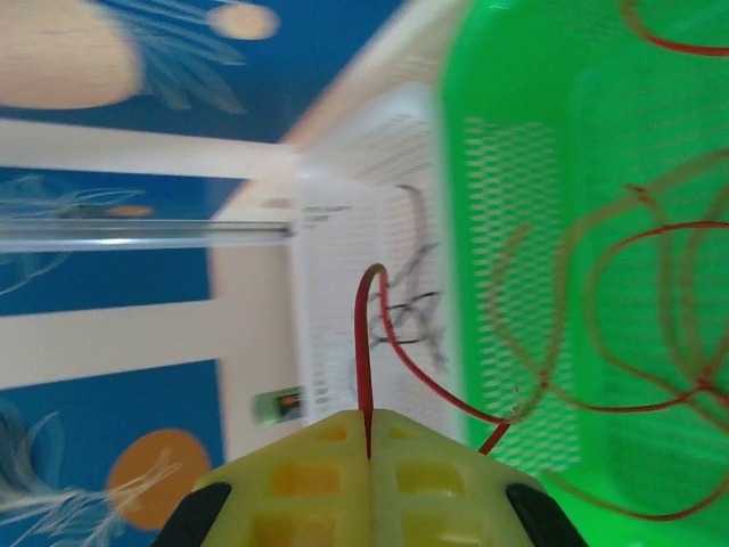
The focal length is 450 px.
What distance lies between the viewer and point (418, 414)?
0.49m

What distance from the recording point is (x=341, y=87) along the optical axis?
0.37 m

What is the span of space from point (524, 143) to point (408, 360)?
273 mm

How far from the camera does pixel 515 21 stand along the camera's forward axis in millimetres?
262

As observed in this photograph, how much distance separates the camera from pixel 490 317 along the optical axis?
11.53 inches

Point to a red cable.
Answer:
(365, 342)

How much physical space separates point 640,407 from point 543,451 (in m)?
0.07

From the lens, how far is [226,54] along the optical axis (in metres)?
0.31

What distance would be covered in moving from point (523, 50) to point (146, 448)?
790 millimetres

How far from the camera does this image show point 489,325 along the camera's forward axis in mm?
293

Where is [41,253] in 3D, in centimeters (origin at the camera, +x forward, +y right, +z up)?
(70.4, -51.0, 3.2)

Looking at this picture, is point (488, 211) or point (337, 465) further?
point (488, 211)

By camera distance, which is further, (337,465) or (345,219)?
(345,219)

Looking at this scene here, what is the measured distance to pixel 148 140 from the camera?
1.423ft

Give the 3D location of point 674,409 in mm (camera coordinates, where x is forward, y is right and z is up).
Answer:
(264, 186, -81)

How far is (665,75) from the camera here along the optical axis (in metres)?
0.26

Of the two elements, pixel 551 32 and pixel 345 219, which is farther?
pixel 345 219

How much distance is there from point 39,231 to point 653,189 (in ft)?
2.60
